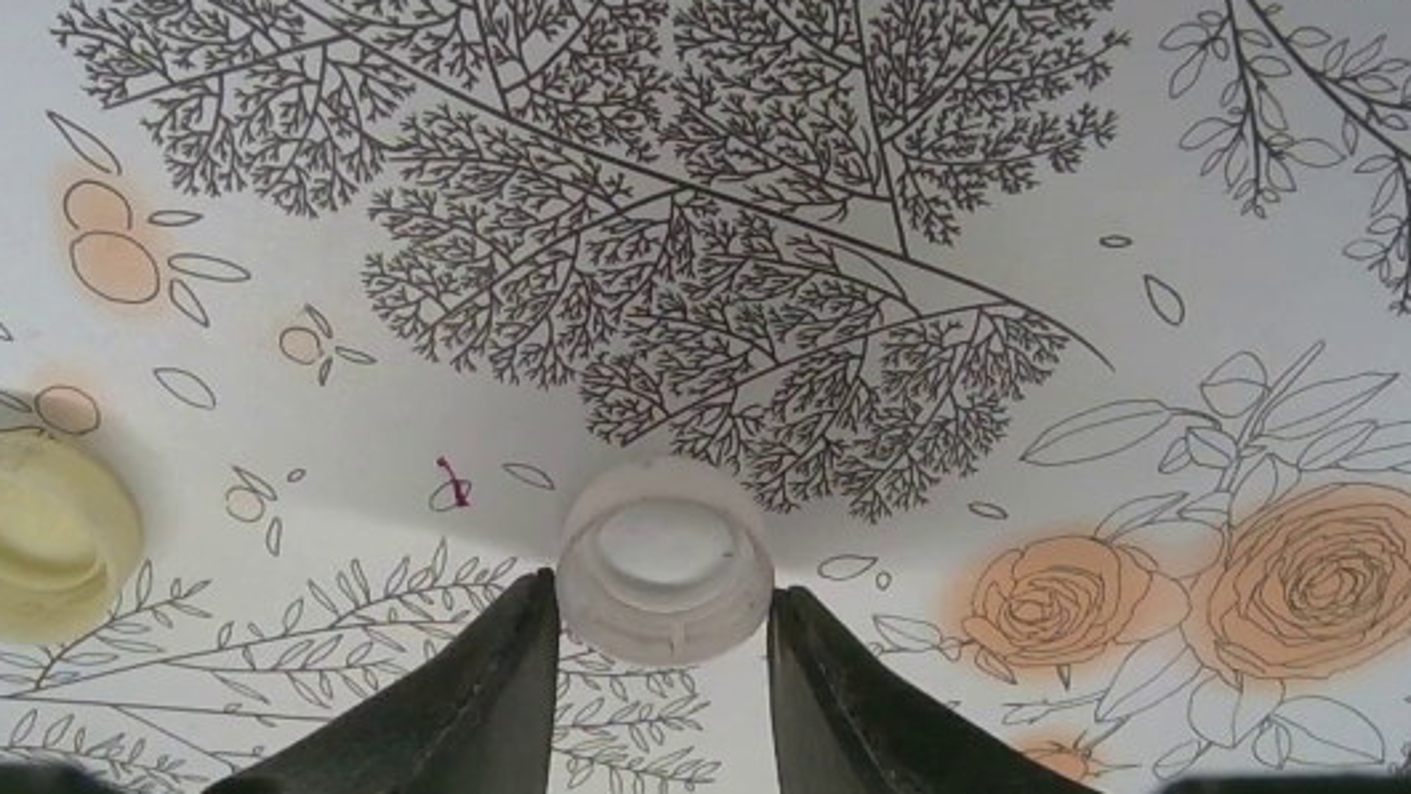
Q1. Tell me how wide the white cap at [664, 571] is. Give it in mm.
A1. 31

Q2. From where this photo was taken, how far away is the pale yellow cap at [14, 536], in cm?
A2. 15.3

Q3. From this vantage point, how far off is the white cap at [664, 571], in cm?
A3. 15.4

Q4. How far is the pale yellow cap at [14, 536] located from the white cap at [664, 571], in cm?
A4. 9.6

